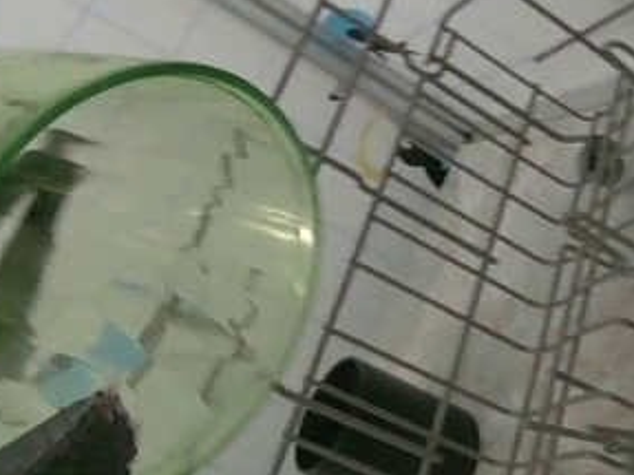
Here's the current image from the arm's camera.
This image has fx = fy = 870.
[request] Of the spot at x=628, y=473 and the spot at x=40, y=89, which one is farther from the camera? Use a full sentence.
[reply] Out of the spot at x=40, y=89 and the spot at x=628, y=473, the one further from the camera is the spot at x=628, y=473.
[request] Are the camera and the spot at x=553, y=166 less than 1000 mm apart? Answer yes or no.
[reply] yes
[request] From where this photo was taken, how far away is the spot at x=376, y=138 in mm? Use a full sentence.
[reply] The distance from the camera to the spot at x=376, y=138 is 905 mm.
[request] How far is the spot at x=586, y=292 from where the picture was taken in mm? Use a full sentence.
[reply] From the viewpoint of this photo, the spot at x=586, y=292 is 518 mm away.
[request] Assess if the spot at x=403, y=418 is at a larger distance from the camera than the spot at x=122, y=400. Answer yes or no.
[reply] yes
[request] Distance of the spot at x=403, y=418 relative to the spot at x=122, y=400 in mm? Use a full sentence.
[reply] Measured point to point, the spot at x=122, y=400 and the spot at x=403, y=418 are 393 mm apart.
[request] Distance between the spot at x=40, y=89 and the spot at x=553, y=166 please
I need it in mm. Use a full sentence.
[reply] distance from the spot at x=40, y=89 to the spot at x=553, y=166 is roughly 572 mm
